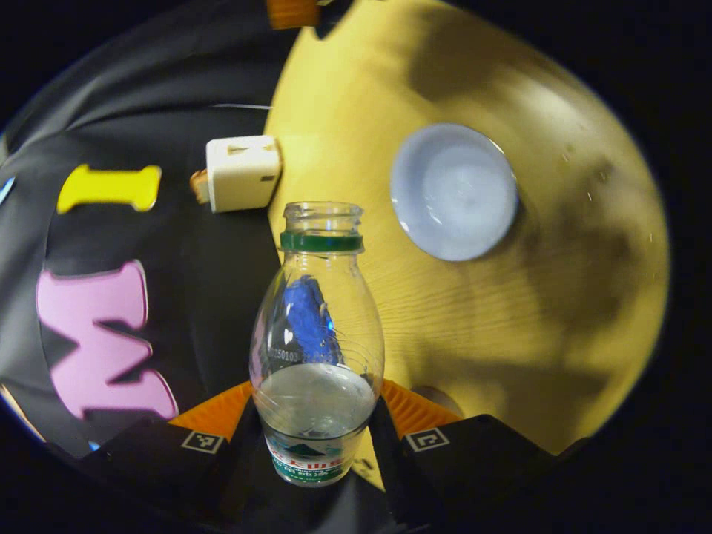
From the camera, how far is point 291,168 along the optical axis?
0.434 meters

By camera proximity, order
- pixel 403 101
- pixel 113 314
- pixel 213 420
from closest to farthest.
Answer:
pixel 213 420
pixel 403 101
pixel 113 314

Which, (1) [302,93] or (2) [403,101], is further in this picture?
(1) [302,93]

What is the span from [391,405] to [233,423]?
74 mm

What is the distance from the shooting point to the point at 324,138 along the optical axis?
12.22 inches

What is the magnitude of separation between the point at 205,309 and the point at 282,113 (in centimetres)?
53.3

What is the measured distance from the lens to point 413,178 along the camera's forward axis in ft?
0.480

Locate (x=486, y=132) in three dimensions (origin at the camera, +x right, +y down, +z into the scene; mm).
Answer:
(105, -113, 131)

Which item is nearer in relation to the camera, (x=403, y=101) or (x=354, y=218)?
(x=354, y=218)

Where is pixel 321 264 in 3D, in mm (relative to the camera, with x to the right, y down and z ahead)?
(-12, -1, 85)

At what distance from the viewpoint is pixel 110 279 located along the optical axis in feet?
0.922

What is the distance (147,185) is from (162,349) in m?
0.491

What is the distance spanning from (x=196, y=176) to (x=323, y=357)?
610mm

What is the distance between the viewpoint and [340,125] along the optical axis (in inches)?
10.73

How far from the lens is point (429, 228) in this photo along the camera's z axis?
0.480 ft

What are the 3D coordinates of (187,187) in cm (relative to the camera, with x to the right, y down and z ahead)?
(-44.7, -25.5, 49.2)

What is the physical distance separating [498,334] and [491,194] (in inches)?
4.93

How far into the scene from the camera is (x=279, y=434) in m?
0.077

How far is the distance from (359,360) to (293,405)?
0.034 m

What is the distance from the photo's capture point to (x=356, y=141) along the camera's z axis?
257mm

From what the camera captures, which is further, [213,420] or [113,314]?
[113,314]

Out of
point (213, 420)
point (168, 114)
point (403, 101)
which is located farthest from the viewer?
point (168, 114)

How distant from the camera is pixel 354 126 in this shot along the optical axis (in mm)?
252
